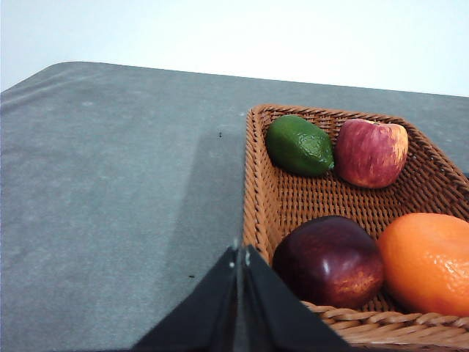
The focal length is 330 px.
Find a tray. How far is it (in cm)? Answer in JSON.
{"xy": [282, 199], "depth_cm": 33.3}
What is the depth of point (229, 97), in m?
0.597
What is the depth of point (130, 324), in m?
0.221
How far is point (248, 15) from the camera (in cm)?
64.4
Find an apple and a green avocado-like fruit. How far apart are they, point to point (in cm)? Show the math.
Apple: at (370, 150), depth ≈ 32.4 cm
Green avocado-like fruit: at (298, 146), depth ≈ 34.6 cm
Offset in the image plane ≈ 6.6 cm
Depth offset = 34.6 - 32.4 = 2.2 cm
Distance = sqrt(offset in the image plane^2 + depth offset^2) = sqrt(6.6^2 + 2.2^2) = 7.0 cm
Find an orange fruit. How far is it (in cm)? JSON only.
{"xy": [423, 246], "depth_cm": 21.1}
